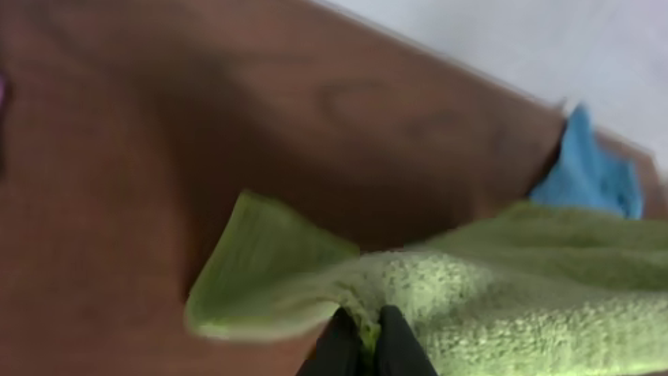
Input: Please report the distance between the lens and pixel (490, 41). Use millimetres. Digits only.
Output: 519
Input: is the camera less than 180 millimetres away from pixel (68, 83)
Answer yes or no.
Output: no
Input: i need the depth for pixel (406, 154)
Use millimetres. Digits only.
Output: 416
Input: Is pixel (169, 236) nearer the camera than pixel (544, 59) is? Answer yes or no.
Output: yes
